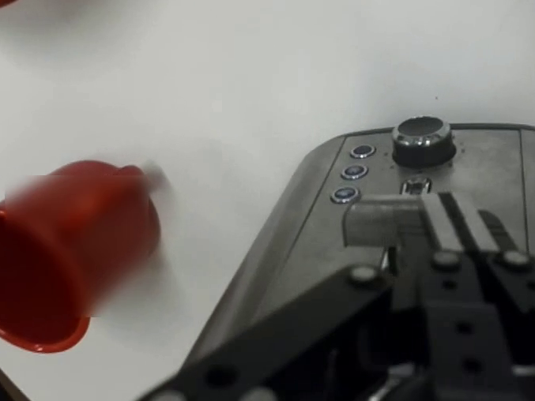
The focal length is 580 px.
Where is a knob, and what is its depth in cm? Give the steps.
Position in the image: (423, 142)
Endpoints: (393, 143), (453, 141)
Size in the image = √((453 − 393)² + (143 − 141)²) = 60 px
Real size ≈ 2.5 cm
Distance from the camera = focal length × real size ÷ size in the image = 580 × 2.5 ÷ 60 = 24.2 cm
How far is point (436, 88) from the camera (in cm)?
29.3
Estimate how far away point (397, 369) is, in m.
0.127
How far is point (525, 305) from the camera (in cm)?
11.2
